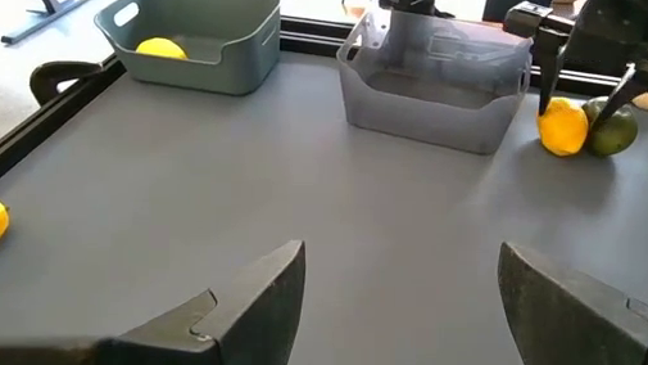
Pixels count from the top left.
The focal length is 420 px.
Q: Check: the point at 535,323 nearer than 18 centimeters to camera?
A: yep
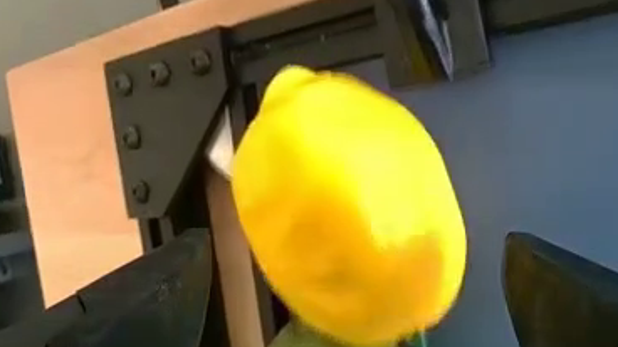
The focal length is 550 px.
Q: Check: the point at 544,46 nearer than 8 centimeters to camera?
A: nope
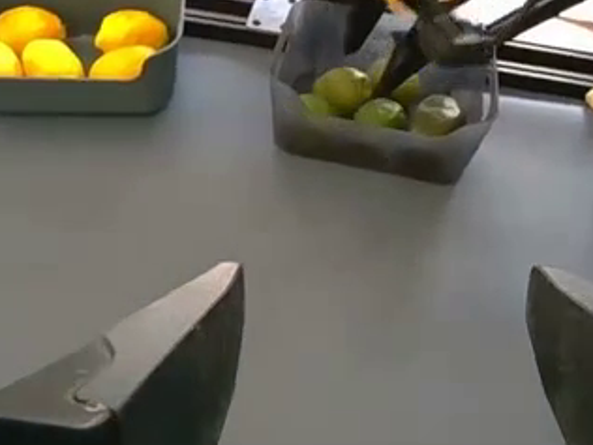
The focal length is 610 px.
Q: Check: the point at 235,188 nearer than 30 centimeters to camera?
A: nope
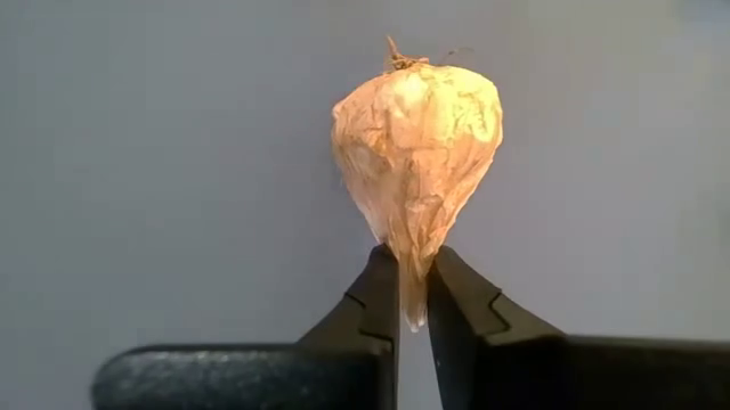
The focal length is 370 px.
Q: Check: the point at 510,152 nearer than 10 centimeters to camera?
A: nope
